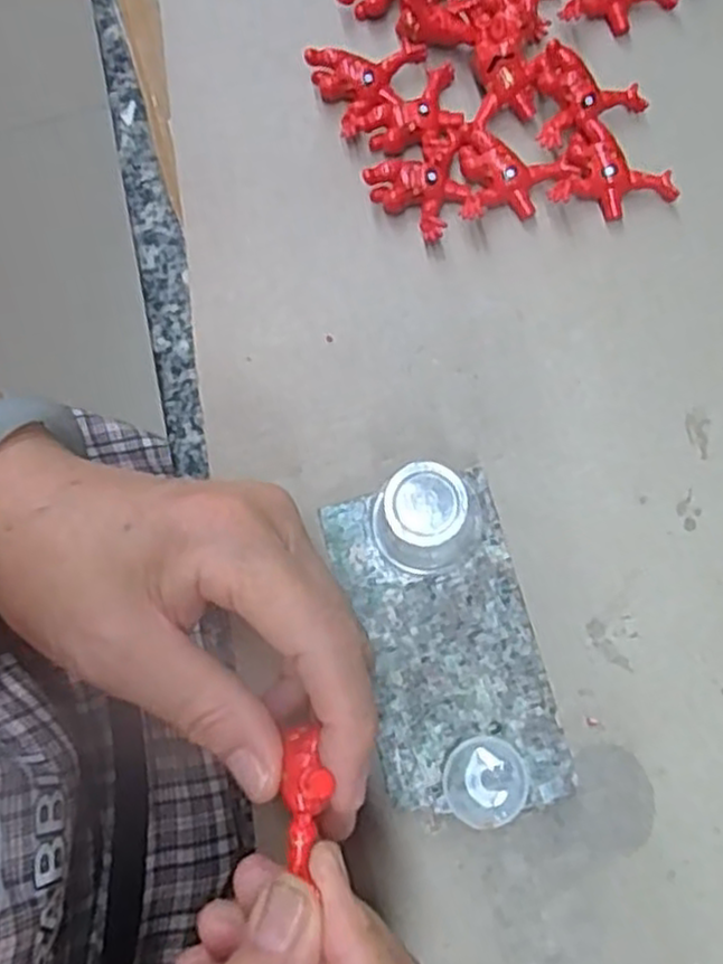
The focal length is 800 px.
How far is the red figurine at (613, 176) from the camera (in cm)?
32.0
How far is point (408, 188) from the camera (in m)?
0.31
